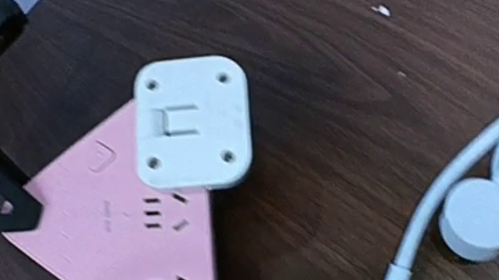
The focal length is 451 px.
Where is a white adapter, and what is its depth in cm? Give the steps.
Location: (193, 123)
Edges: (191, 59), (195, 190)
Span in the image = sqrt((195 - 191)**2 + (190 - 59)**2) = 131 px
Physical span ~ 6.6 cm
Distance from the camera = focal length * physical span / span in the image = 451 * 6.6 / 131 = 22.7 cm
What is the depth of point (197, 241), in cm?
22.0
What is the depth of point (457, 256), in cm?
21.6
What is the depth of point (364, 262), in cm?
23.1
